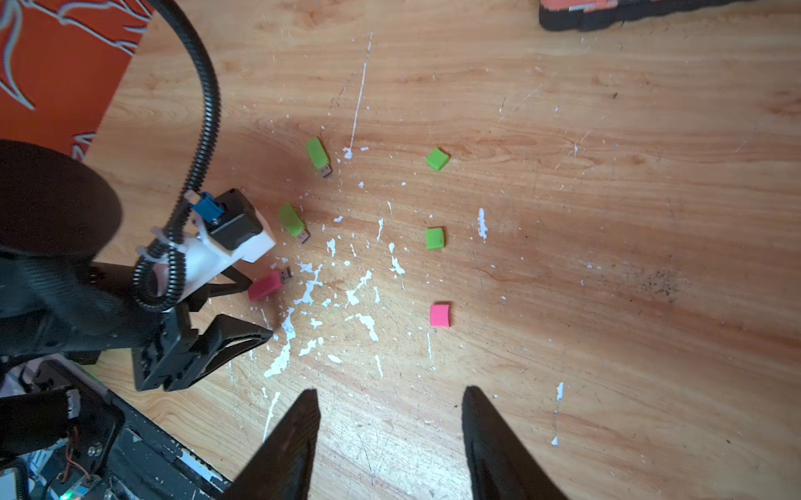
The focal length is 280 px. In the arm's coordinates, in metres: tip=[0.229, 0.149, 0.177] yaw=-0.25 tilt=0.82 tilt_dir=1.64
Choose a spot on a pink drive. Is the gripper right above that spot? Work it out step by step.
Pink drive: pixel (265, 286)
Going straight down, the gripper lands at: (453, 364)
Offset right in the image ≈ -0.206 m
Offset up in the image ≈ 0.070 m
Image right, in the arm's axes = (cos(yaw), sin(yaw)) = (cos(-0.25), sin(-0.25)) = (0.969, -0.247)
Image up, in the arm's axes = (-sin(yaw), cos(yaw)) = (0.247, 0.969)
Move = offset right × image right + offset up × image up = -0.206 × (0.969, -0.247) + 0.070 × (0.247, 0.969) = (-0.182, 0.119) m
Target = tip + move = (0.229, 0.149) + (-0.182, 0.119) = (0.047, 0.268) m
Distance to move = √((-0.182)² + 0.119²) = 0.217 m
Lined up (within 0.02 m)? 0.217 ≥ 0.02, so no
